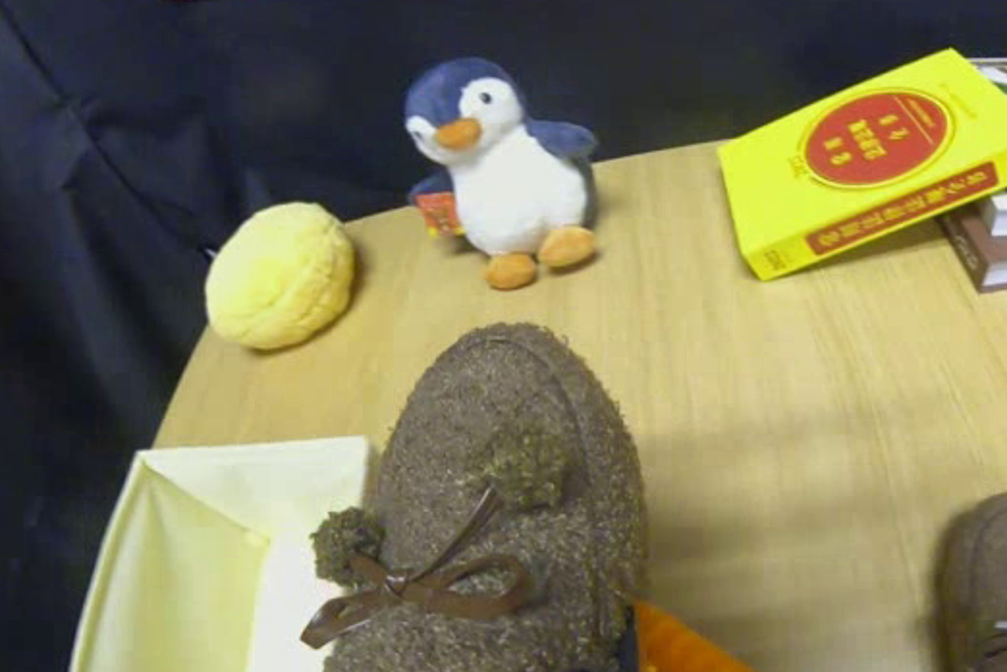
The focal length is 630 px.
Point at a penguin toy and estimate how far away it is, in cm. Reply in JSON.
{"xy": [514, 174], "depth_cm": 51.9}
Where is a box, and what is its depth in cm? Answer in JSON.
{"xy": [197, 671], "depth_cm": 31.1}
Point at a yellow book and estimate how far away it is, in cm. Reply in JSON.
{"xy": [917, 140], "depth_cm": 44.1}
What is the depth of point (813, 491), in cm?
38.1
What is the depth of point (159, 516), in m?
0.315
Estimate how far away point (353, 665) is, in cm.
10.3
